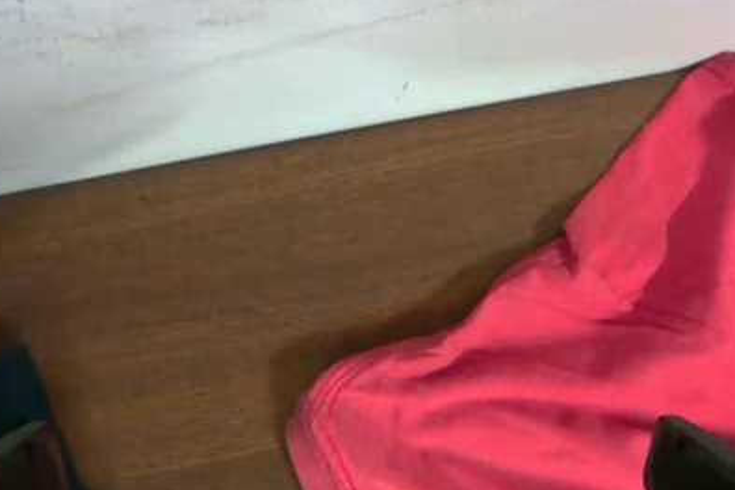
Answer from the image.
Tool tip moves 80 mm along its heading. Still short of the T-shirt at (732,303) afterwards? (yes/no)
yes
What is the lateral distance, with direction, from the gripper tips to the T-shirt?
177 mm right
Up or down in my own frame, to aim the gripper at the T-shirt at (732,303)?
down
